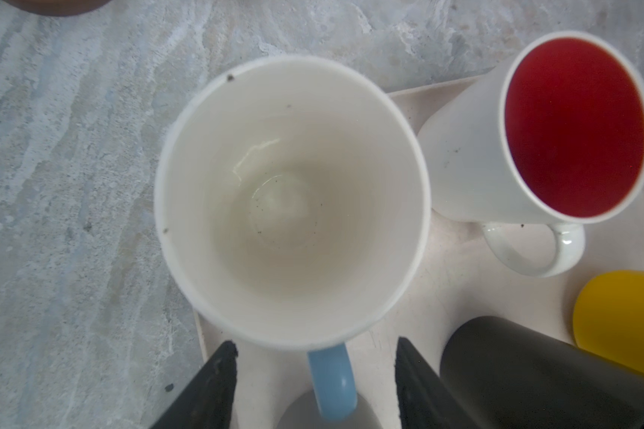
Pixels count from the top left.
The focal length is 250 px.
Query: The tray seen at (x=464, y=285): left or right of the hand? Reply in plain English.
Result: To grasp the tray seen at (x=464, y=285), the jaws have to slide right.
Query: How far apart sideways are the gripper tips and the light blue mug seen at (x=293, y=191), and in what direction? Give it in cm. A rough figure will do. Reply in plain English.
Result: The left/right gap between the gripper fingers and the light blue mug seen at (x=293, y=191) measures 1 centimeter to the left.
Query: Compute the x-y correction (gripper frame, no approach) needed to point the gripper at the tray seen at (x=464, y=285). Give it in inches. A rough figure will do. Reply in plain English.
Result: To center the tray seen at (x=464, y=285) on the tool axis, the gripper moves 5 inches to the right and 2 inches down.
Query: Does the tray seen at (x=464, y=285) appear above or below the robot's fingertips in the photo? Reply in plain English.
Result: The tray seen at (x=464, y=285) appears above the robot's fingertips in the photo.
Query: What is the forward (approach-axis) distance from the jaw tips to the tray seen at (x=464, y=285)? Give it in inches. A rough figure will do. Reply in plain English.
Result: The forward distance from the fingertips along the gripper's pointing direction to the tray seen at (x=464, y=285) is 3 inches.
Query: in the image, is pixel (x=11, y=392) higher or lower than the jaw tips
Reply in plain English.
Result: In the image, pixel (x=11, y=392) appears lower than the jaw tips.
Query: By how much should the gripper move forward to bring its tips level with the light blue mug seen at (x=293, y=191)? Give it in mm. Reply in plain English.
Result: In the pointing direction, the distance still to close between the jaws and the light blue mug seen at (x=293, y=191) is 104 millimeters.
